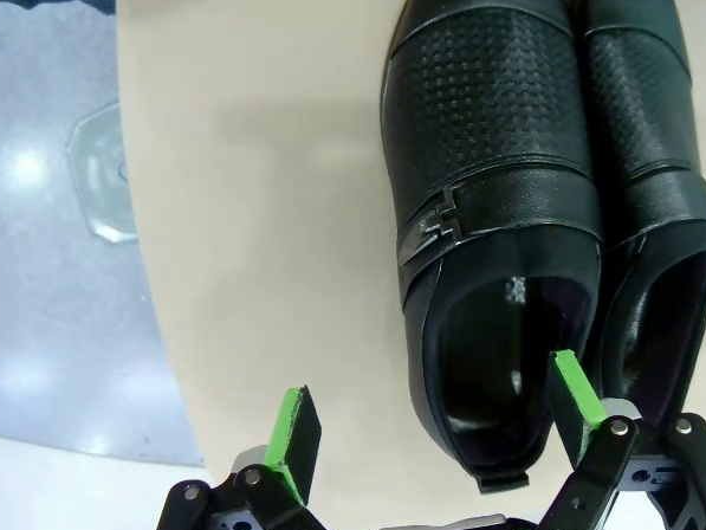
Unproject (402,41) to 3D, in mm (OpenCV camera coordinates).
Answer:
(22, -103, 178)

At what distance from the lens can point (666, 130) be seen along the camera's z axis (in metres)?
0.149

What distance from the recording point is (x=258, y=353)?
0.252 metres

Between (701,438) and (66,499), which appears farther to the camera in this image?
(66,499)

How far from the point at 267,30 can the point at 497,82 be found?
116 mm

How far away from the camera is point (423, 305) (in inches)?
6.47

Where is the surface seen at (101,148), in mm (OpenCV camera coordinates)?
(-471, -221, 686)

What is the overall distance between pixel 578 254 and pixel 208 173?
0.182 m

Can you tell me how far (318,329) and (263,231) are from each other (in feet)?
0.214

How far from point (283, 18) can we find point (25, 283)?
59.43 inches

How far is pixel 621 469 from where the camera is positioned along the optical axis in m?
0.070

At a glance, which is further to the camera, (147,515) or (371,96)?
(147,515)

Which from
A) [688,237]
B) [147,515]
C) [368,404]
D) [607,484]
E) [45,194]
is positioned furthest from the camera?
[147,515]

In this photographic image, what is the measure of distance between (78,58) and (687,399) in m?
1.451

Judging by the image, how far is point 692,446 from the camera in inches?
2.77

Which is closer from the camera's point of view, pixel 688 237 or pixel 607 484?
pixel 607 484

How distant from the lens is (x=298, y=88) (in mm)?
202

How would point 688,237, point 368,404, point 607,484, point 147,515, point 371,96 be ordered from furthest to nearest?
point 147,515
point 368,404
point 371,96
point 688,237
point 607,484

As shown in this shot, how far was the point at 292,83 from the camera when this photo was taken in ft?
0.659

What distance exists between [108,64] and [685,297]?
1.296m

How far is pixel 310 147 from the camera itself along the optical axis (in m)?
0.212

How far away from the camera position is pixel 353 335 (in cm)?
24.6

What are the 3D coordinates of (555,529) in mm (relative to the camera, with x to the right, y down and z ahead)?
(37, 48, 61)
